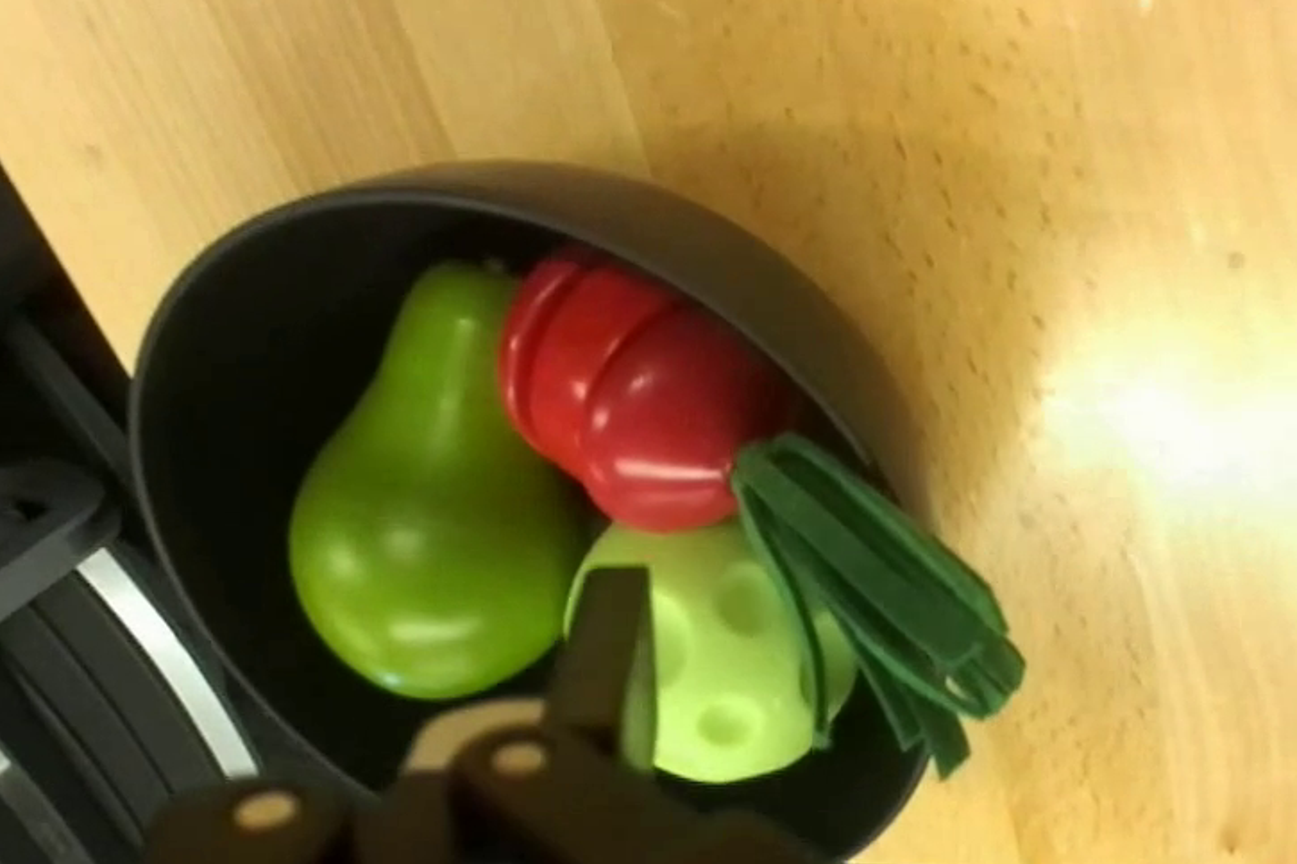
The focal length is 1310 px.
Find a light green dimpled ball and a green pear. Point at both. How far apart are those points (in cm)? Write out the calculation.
Light green dimpled ball: at (723, 696), depth: about 25.3 cm
Green pear: at (437, 516), depth: about 26.7 cm
Gap across the image: about 6.9 cm
Depth gap = 26.7 - 25.3 = 1.4 cm
Straight-line distance = sqrt(gap across the image^2 + depth gap^2) = sqrt(6.9^2 + 1.4^2) = 7.0 cm
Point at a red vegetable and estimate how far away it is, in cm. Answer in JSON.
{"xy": [652, 408], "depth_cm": 23.2}
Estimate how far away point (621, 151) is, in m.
0.266
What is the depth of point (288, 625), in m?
0.296
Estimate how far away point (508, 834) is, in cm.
10.4
